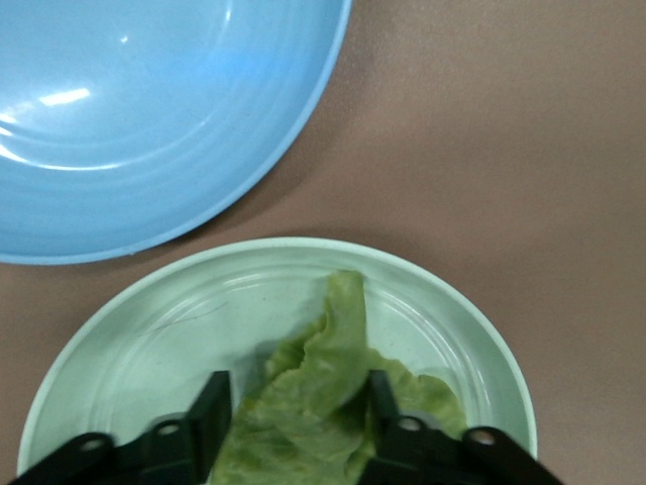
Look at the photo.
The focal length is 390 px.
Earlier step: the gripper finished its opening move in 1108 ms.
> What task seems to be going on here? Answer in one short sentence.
The gripper seems to be picking up or placing a piece of lettuce at the green plate.
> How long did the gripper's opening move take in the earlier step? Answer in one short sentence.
The opening move took 1108 ms.
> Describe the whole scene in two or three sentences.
Two round plates, one blue and one pale green, sit on a plain brown surface. A piece of leafy lettuce is on the green plate, between the two black fingers of a gripper. The visible part of the blue plate has nothing on it.
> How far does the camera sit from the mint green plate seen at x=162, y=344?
about 16.2 cm
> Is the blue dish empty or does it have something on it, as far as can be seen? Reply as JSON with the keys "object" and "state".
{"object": "blue dish", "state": "empty"}
